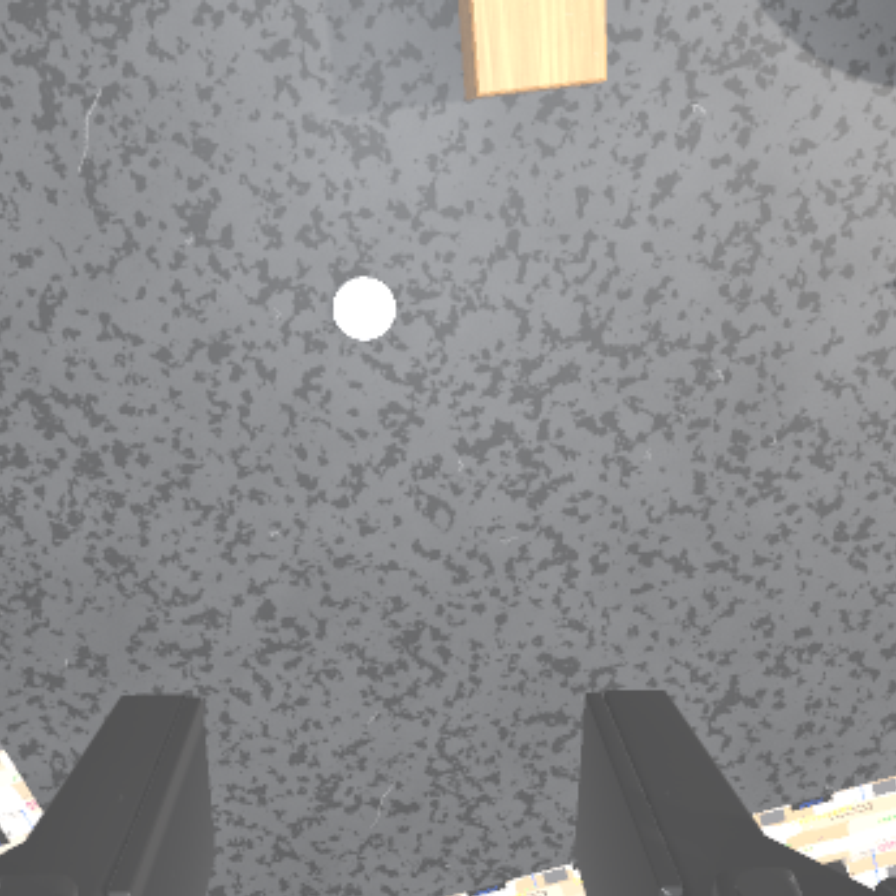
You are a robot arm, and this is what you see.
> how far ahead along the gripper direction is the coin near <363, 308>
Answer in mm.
Approx. 217 mm.
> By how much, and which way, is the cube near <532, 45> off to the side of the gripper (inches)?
Just about 1.5 in to the right.
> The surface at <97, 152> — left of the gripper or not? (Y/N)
Y
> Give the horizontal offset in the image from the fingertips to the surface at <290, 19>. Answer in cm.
My estimate is 3.1 cm to the left.
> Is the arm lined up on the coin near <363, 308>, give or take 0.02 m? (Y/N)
N
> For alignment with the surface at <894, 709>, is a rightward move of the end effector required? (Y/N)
Y
